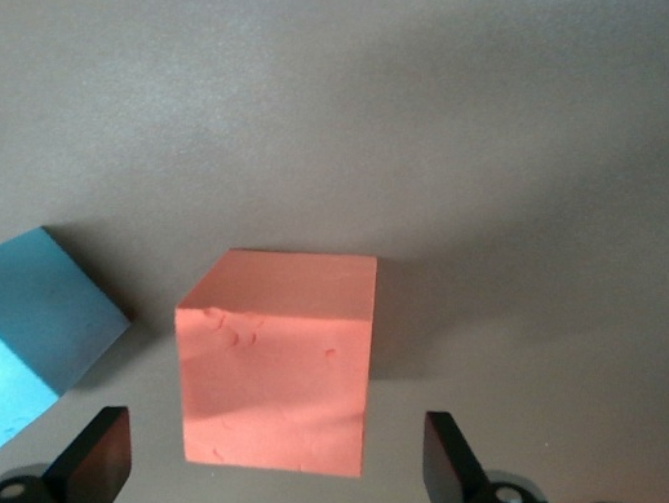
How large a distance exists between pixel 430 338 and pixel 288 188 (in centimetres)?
8.8

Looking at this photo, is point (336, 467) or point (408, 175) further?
point (408, 175)

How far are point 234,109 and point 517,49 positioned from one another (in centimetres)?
10.5

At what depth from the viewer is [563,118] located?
0.18m

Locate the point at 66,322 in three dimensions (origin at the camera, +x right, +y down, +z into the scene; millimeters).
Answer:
(-105, 28, 191)

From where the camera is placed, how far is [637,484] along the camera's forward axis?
0.23 metres

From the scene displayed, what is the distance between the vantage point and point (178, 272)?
21.4 cm

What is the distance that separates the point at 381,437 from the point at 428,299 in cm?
7.3

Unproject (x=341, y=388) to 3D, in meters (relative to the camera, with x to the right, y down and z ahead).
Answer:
(0.002, 0.043, 0.158)

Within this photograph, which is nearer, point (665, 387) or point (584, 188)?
point (584, 188)

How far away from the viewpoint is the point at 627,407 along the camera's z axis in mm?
222

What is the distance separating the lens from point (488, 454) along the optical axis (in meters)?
0.23

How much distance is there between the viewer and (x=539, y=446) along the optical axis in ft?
0.76

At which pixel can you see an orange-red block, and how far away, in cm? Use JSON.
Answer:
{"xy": [278, 365], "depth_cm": 15.7}

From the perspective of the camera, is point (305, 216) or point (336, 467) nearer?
point (336, 467)

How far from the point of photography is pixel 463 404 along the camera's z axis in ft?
0.74

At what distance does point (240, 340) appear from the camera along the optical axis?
0.509 ft

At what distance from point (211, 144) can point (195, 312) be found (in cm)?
7.5
